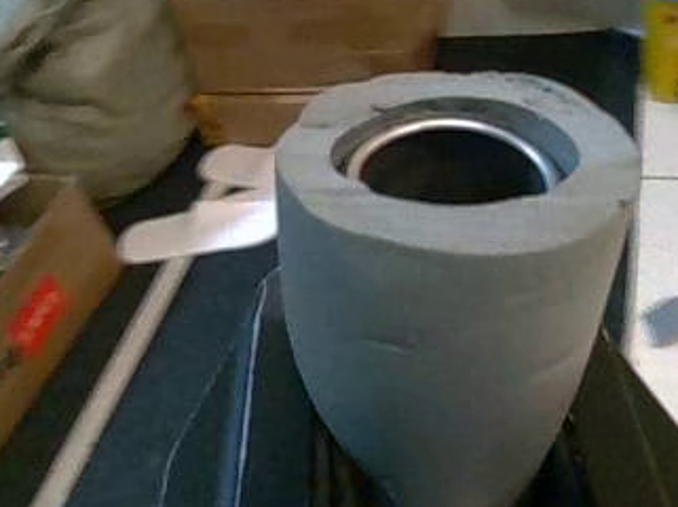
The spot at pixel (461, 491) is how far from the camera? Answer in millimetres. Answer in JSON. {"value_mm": 73}
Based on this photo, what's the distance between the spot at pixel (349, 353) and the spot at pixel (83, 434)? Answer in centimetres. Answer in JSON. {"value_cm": 111.3}
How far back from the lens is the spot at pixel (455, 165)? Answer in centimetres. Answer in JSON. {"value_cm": 7.5}
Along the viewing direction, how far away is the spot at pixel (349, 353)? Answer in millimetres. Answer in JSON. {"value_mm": 65}
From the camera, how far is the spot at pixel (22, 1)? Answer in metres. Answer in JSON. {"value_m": 1.148}
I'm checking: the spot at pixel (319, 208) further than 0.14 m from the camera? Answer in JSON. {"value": false}
